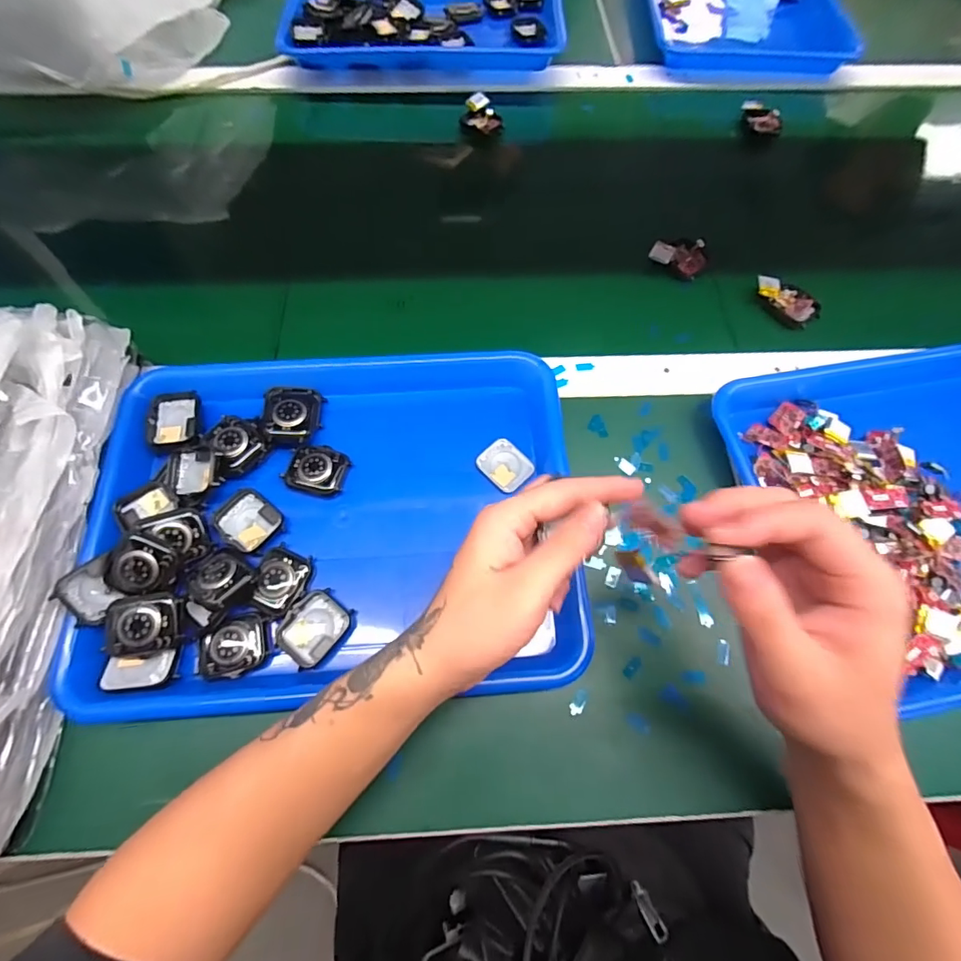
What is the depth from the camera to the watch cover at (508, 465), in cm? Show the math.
Edges: (486, 447), (523, 484)
Real span across the line of sight ≈ 4.0 cm
Span in the image = √((523 − 486)² + (484 − 447)²) = 52 px
Focal length ≈ 480 px
Depth = focal length × real span ÷ span in the image = 480 × 4.0 ÷ 52 = 36.9 cm
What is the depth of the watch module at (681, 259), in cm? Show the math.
Edges: (647, 257), (707, 257)
Real span across the line of sight ≈ 5.8 cm
Span in the image = 707 − 647 = 60 px
Depth = focal length × real span ÷ span in the image = 480 × 5.8 ÷ 60 = 46.4 cm
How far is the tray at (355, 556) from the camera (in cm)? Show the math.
Edges: (52, 668), (592, 632)
Real span across the line of sight ≈ 39.3 cm
Span in the image = √((592 − 52)² + (668 − 632)²) = 541 px
Depth = focal length × real span ÷ span in the image = 480 × 39.3 ÷ 541 = 34.9 cm
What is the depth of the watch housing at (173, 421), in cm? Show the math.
Edges: (173, 394), (173, 448)
Real span across the line of sight ≈ 4.2 cm
Span in the image = 448 − 394 = 54 px
Depth = focal length × real span ÷ span in the image = 480 × 4.2 ÷ 54 = 37.3 cm
